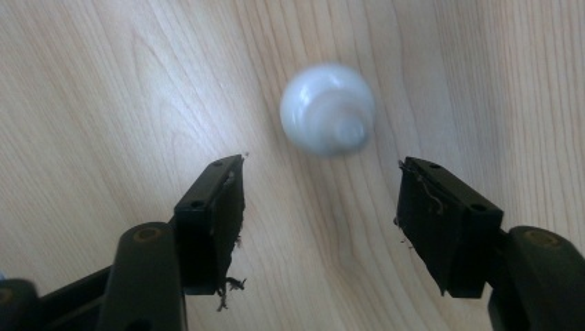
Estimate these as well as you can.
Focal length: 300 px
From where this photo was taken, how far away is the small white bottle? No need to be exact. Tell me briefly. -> Close to 14 centimeters.
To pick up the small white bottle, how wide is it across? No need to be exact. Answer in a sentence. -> I'd say 5 centimeters.
